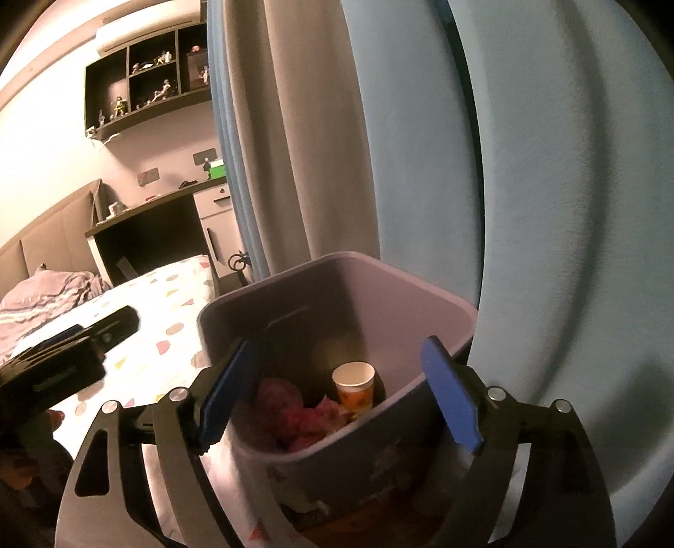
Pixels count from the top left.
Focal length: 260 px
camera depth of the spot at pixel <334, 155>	30.6 cm
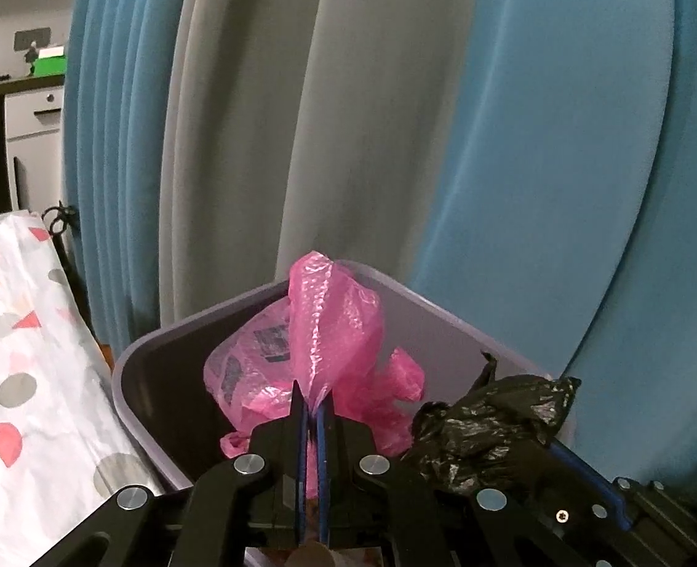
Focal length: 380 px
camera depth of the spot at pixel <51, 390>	17.0 cm
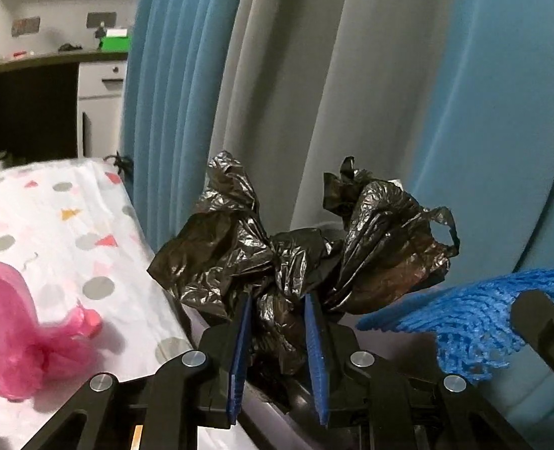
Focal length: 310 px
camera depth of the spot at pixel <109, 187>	39.2 cm
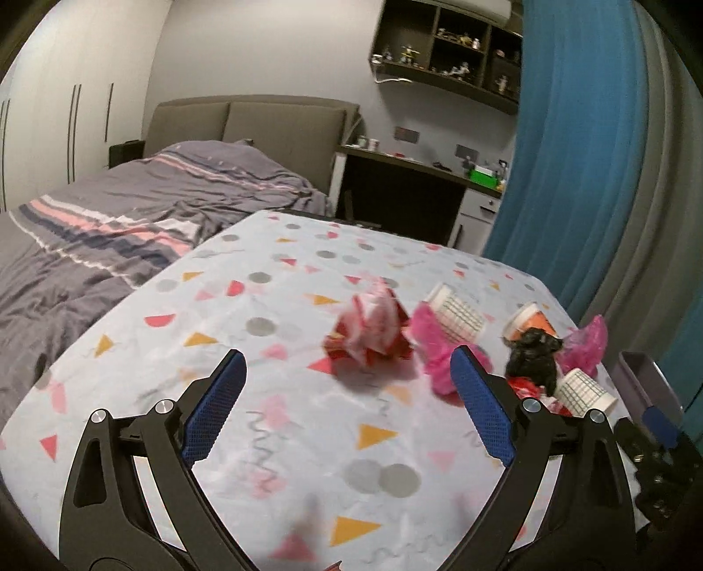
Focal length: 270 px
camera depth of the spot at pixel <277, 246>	46.2 cm
